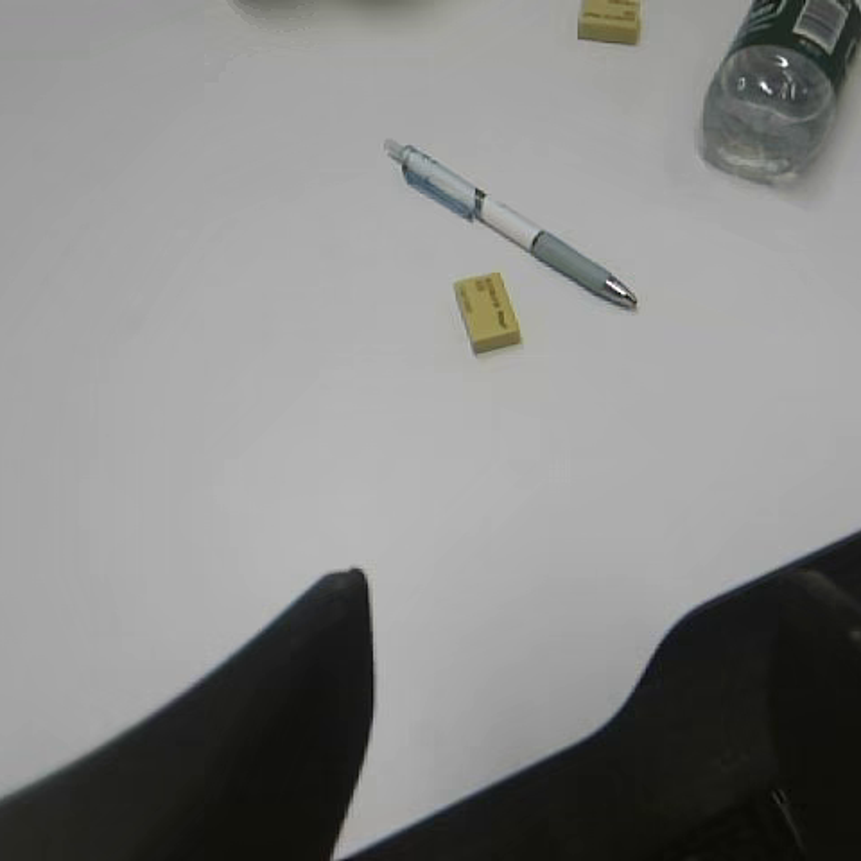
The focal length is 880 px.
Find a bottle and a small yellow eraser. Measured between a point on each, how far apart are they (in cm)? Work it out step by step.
Bottle: at (770, 103), depth ≈ 39.6 cm
Small yellow eraser: at (483, 300), depth ≈ 38.2 cm
Difference across the image ≈ 15.6 cm
Depth difference = 39.6 − 38.2 = 1.4 cm
Distance = √(difference across the image² + depth difference²) = √(15.6² + 1.4²) = 15.7 cm
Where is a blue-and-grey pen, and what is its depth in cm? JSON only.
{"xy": [427, 174], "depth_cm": 41.8}
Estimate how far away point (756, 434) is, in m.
0.368
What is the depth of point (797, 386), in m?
0.380
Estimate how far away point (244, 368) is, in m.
0.375
